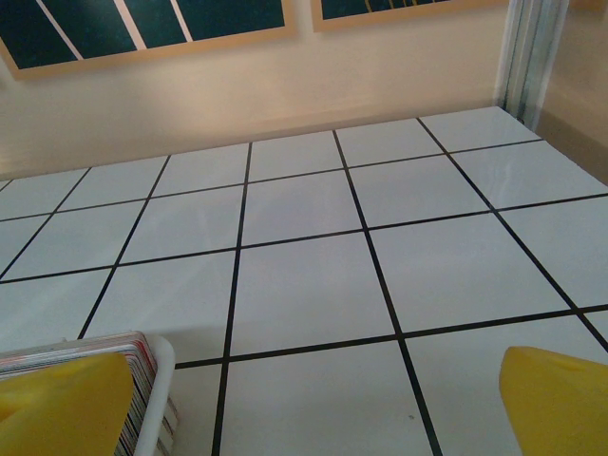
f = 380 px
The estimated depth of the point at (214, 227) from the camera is 319 mm.
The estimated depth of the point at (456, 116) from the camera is 434 mm.
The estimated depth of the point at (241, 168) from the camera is 398 mm.
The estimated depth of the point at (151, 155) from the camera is 483 mm.
